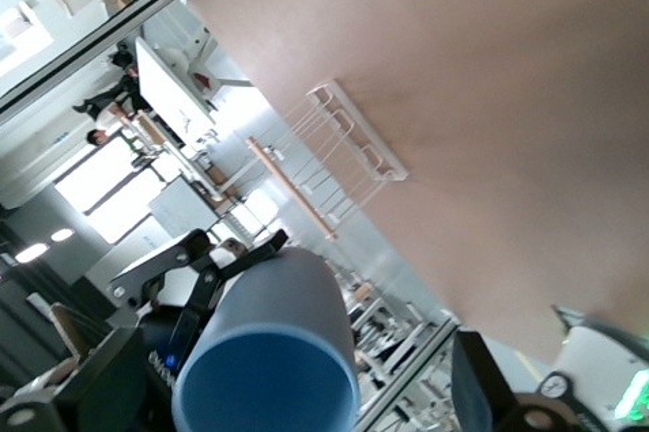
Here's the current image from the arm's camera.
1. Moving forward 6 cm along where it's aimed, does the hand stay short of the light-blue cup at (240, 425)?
Yes.
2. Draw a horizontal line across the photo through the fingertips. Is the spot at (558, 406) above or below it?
Below.
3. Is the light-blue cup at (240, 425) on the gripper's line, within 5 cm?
No.
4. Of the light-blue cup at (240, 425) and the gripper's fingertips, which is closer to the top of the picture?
The gripper's fingertips.
